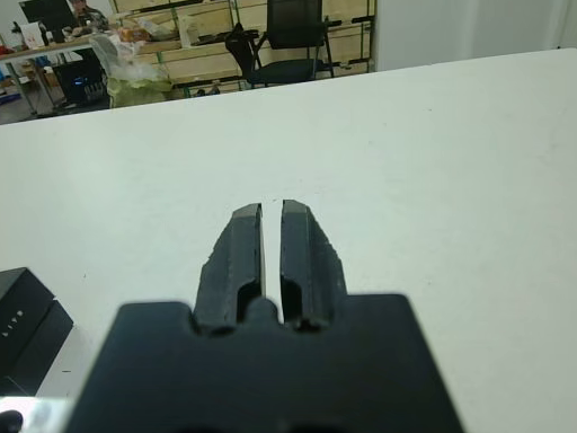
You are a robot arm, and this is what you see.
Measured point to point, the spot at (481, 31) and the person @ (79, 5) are 12 feet apart.
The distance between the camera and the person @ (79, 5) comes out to 11 feet.
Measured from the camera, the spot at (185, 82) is 9 feet away.
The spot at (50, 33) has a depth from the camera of 10 feet.
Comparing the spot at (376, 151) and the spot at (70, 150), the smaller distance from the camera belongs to the spot at (376, 151).
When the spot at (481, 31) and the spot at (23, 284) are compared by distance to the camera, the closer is the spot at (23, 284).
